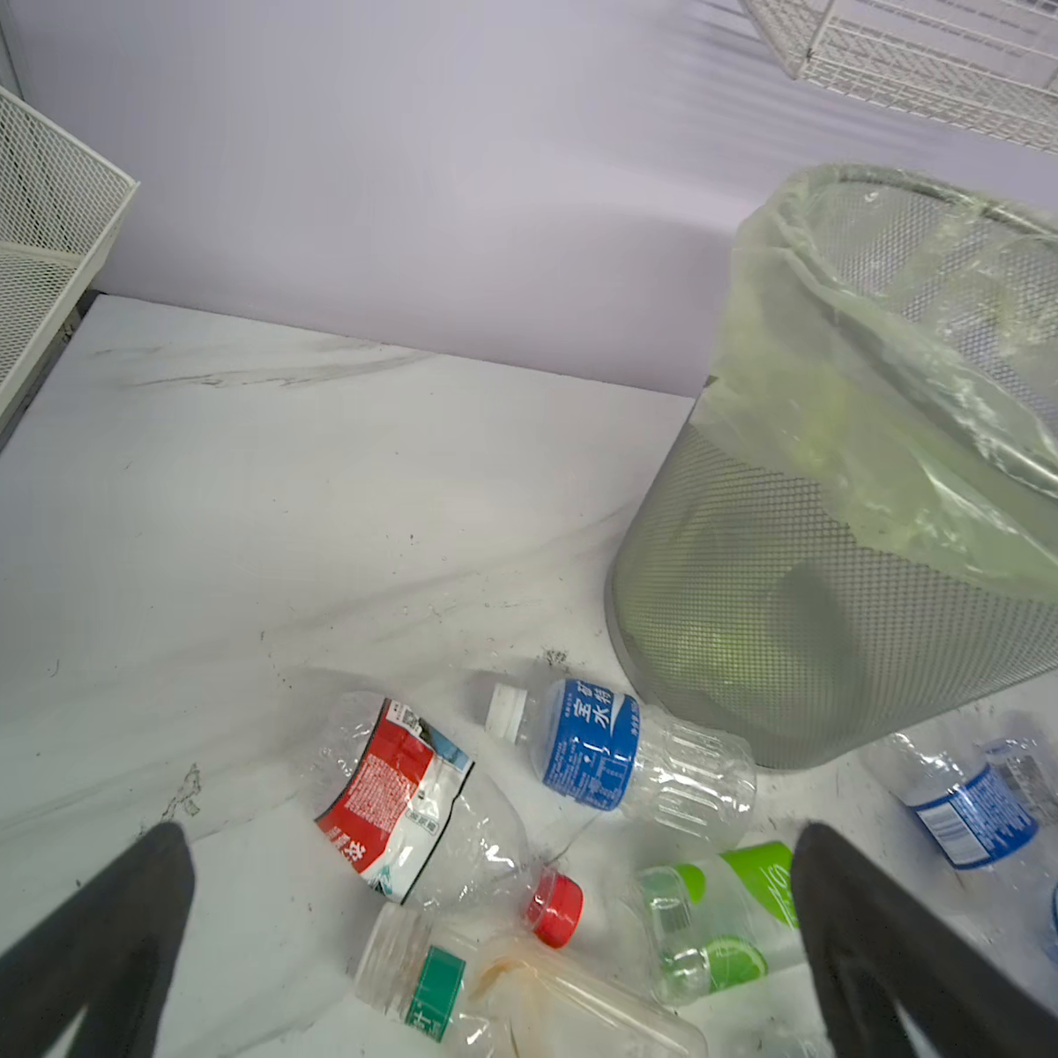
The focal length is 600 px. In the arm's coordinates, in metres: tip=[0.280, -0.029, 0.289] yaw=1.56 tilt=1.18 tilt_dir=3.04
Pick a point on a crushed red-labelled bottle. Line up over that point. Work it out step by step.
Crushed red-labelled bottle: pixel (415, 817)
Spot straight below the gripper: (374, 996)
Offset right in the image: about 0.013 m
Offset up in the image: about 0.072 m
Image right, in the arm's axes = (cos(yaw), sin(yaw)) = (cos(1.56), sin(1.56)) = (0.011, 1.000)
Image up, in the arm's axes = (-sin(yaw), cos(yaw)) = (-1.000, 0.011)
Move = offset right * image right + offset up * image up = 0.013 * (0.011, 1.000) + 0.072 * (-1.000, 0.011) = (-0.072, 0.014) m
New position = tip + move = (0.280, -0.029) + (-0.072, 0.014) = (0.208, -0.015) m
Distance to move = sqrt((-0.072)^2 + 0.014^2) = 0.073 m
Already lined up (within 0.02 m)? 0.073 >= 0.02, so no
